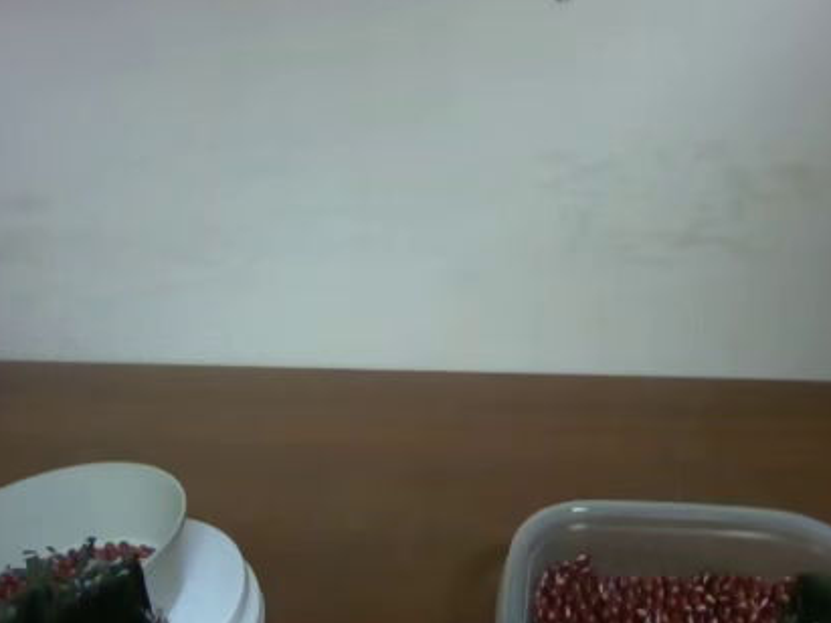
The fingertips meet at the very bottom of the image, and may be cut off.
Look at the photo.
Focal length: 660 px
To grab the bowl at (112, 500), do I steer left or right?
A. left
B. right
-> A.
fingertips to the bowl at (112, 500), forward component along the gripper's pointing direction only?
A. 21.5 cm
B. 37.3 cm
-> A.
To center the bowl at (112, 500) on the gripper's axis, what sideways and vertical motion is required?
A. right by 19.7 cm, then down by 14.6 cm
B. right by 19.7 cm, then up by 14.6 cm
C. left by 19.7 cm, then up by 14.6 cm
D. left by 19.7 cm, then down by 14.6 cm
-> D.
